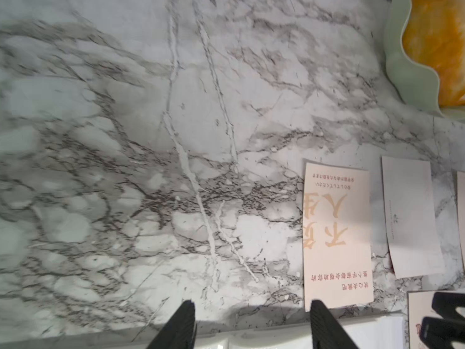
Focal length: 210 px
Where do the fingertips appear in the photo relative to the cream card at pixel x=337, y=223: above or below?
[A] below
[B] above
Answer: [A] below
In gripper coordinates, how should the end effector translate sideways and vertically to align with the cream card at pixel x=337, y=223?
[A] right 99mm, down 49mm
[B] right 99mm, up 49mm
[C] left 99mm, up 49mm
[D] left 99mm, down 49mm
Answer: [A] right 99mm, down 49mm
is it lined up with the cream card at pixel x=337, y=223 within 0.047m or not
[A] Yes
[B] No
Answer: [B] No
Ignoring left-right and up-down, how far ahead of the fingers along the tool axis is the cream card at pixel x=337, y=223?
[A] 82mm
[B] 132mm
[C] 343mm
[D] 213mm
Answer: [B] 132mm
